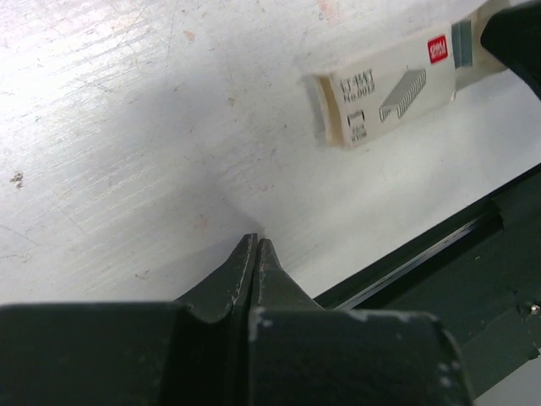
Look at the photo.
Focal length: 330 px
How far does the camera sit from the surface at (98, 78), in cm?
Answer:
11.4 cm
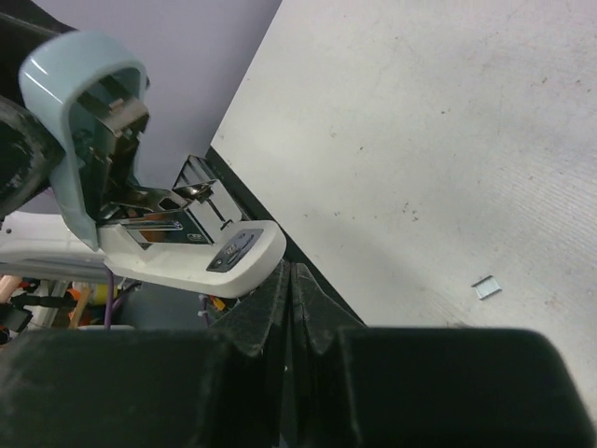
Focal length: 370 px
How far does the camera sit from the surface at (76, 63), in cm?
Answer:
9.0 cm
